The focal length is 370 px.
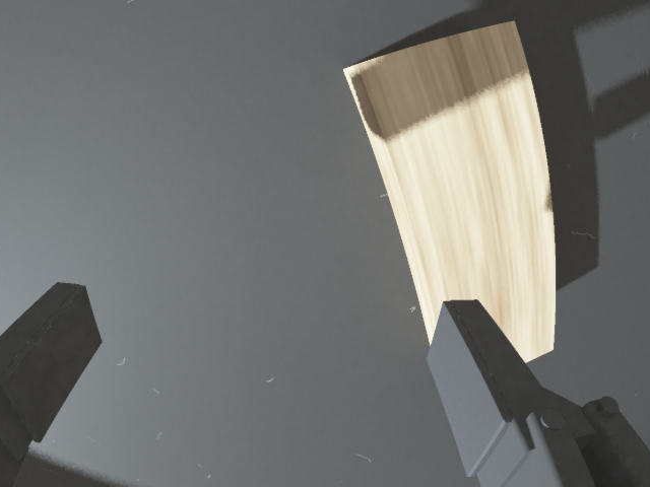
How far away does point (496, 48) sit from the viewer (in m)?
0.100

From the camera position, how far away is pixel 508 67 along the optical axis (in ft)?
0.335

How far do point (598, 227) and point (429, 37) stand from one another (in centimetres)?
14.1

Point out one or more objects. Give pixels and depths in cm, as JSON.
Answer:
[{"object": "block", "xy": [467, 177], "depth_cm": 11.7}]

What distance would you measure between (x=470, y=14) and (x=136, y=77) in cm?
14.1

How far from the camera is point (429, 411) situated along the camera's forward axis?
8.59 inches

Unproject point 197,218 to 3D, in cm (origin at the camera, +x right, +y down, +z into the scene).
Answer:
(-5.6, -1.1, 15.5)

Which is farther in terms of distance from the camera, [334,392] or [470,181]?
[334,392]

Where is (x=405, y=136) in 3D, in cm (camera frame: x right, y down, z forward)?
(2.6, -3.3, 11.1)

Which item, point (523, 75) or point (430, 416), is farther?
point (430, 416)

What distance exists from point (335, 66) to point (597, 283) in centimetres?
19.8

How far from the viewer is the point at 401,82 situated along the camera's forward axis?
10.4 cm

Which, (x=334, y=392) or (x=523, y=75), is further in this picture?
(x=334, y=392)

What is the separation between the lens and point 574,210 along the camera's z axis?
0.165 metres

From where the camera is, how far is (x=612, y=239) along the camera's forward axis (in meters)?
0.175

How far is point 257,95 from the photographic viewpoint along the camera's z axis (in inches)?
5.35

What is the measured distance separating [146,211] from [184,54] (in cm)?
7.1

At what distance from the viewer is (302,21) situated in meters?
0.125
